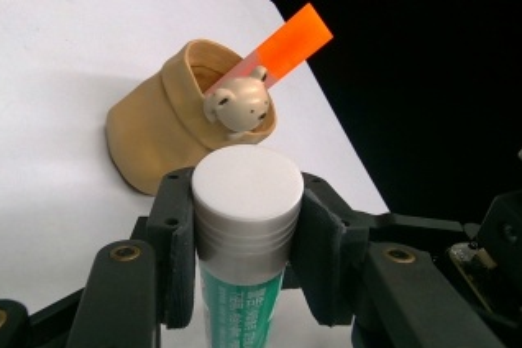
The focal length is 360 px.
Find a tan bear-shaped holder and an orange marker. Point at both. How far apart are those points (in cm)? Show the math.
Tan bear-shaped holder: pixel (161, 135), depth ≈ 19.6 cm
Orange marker: pixel (302, 35), depth ≈ 20.5 cm
Difference across the image ≈ 10.0 cm
Depth difference = 20.5 − 19.6 = 0.9 cm
Straight-line distance = √(difference across the image² + depth difference²) = √(10.0² + 0.9²) = 10.0 cm
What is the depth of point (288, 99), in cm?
46.2
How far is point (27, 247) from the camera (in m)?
0.17
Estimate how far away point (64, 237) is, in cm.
18.2
